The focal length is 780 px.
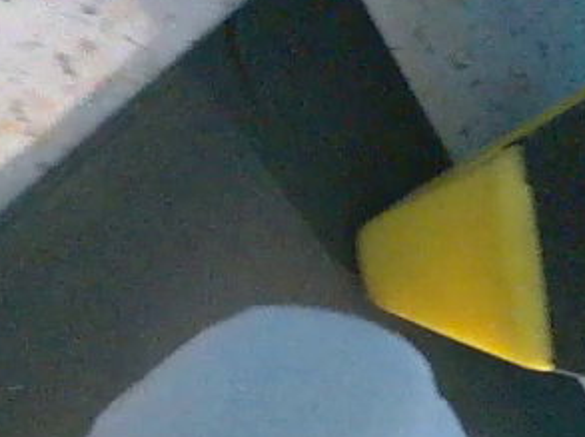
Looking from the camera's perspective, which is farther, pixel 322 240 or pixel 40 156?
pixel 322 240

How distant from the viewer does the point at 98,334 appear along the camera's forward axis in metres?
0.119

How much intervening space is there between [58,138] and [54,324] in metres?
0.028

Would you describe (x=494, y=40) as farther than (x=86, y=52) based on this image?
Yes

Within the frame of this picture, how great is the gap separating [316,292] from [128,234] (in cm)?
3.8

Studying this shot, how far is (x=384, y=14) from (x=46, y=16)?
6.7 cm

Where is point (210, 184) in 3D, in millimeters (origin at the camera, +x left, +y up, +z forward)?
(14, 5, 131)

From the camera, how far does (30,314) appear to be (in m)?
0.113

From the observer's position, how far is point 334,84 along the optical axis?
0.146 meters

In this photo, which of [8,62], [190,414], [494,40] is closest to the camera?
[190,414]

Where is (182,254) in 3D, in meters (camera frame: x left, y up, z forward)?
(0.018, -0.006, 0.127)

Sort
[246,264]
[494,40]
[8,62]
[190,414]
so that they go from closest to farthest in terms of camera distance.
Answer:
[190,414], [8,62], [246,264], [494,40]

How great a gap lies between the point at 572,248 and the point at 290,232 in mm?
47

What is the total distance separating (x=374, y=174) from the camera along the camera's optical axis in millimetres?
151

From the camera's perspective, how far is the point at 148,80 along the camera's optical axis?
126mm

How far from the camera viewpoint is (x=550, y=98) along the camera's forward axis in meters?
0.184

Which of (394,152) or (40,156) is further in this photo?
(394,152)

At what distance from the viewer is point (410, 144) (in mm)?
156

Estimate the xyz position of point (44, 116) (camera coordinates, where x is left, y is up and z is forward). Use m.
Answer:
(0.037, 0.015, 0.116)

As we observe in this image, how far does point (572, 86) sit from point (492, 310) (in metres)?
0.087

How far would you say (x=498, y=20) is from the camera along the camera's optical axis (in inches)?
6.87

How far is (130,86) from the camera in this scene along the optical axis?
12.4 cm
